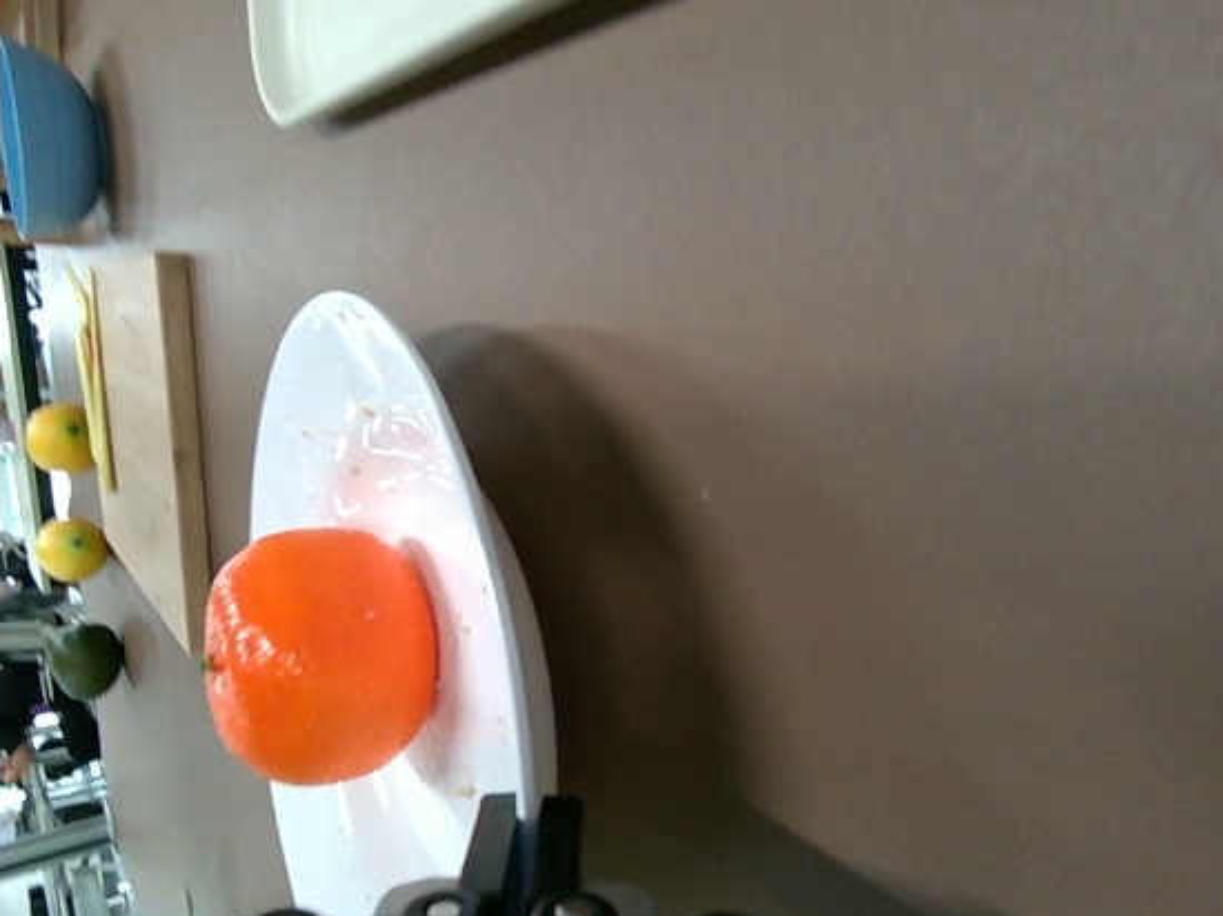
Q1. Taking max over x of the image's centre point and the orange @ [323, 643], which would be picked, the object or the centre?
A1. The centre.

Q2. After mirroring the image left-to-right, is the white plate @ [356, 439] on the left or right side?
A2. Right.

